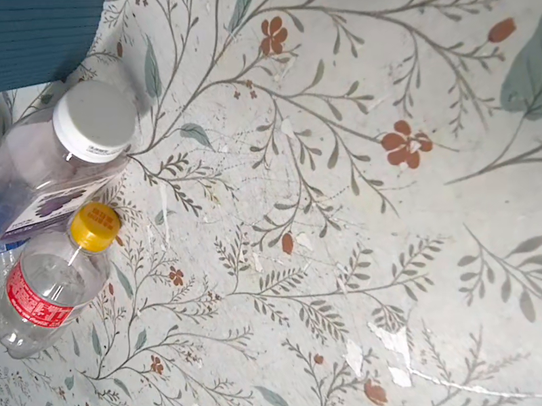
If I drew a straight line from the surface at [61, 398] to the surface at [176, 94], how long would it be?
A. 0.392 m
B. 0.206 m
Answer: A
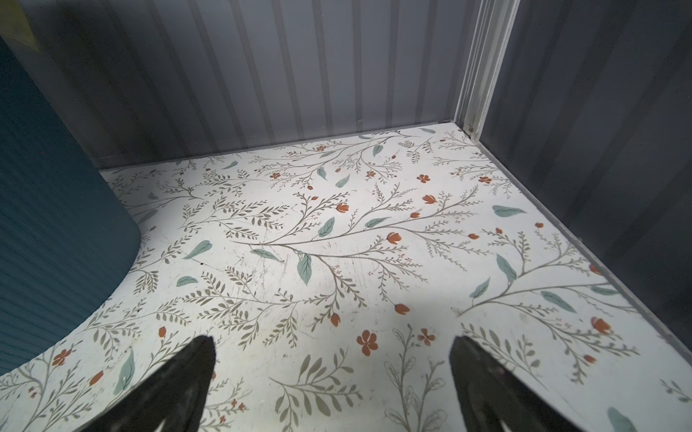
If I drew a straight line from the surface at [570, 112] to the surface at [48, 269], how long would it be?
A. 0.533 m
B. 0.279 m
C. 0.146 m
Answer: A
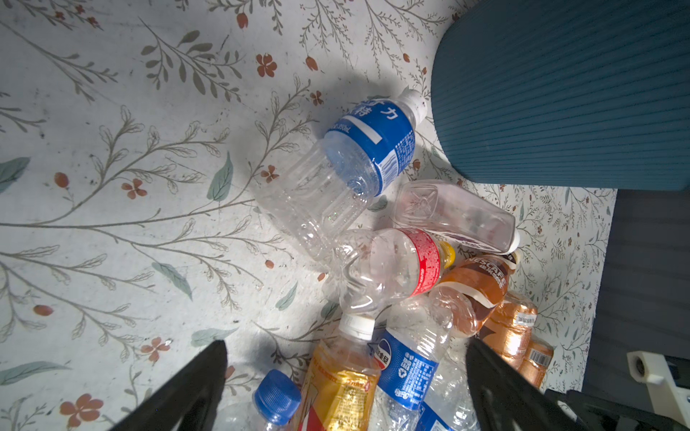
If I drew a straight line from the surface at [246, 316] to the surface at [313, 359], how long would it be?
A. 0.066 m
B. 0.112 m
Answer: A
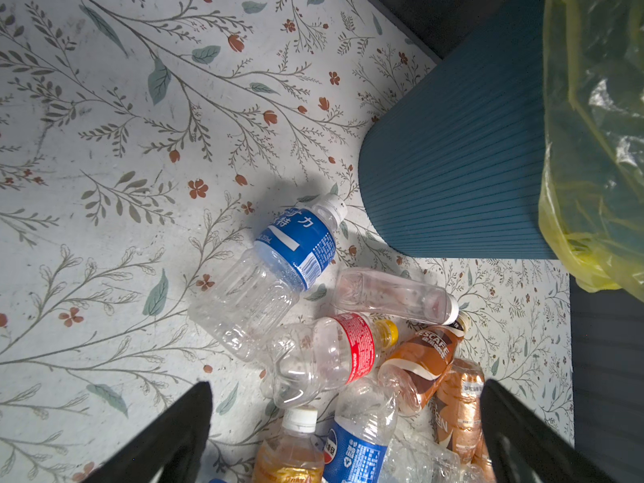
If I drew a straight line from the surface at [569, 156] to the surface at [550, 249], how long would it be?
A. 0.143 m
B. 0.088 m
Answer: B
